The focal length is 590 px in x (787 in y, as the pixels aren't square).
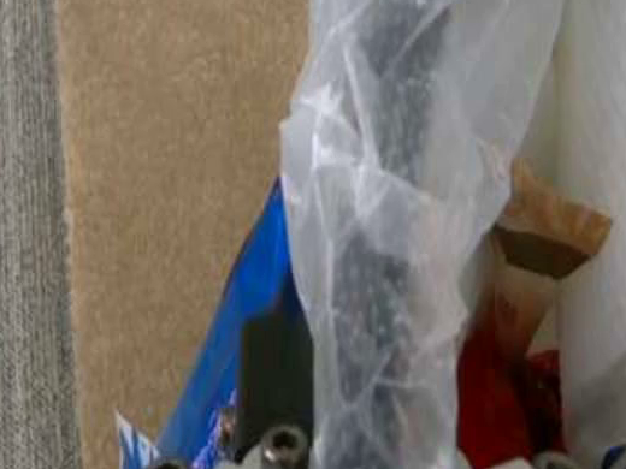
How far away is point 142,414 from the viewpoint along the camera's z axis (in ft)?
1.340

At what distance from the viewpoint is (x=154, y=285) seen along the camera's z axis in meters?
0.446

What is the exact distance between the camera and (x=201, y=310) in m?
0.445

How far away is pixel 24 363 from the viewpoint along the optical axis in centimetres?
41.1

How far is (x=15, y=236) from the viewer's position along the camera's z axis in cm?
44.4

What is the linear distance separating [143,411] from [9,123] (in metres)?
0.222

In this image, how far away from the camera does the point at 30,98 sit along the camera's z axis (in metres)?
0.488

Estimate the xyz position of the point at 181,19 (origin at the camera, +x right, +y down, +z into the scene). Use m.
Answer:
(-0.121, -0.146, 0.538)

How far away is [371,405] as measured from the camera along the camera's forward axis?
0.091 meters

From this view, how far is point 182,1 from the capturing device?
0.545 meters

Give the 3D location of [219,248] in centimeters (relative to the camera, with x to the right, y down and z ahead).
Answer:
(-7.5, 0.8, 46.6)

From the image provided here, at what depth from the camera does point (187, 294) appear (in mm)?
448

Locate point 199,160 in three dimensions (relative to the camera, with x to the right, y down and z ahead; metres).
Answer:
(-0.096, -0.046, 0.491)

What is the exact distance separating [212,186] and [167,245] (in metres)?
0.054
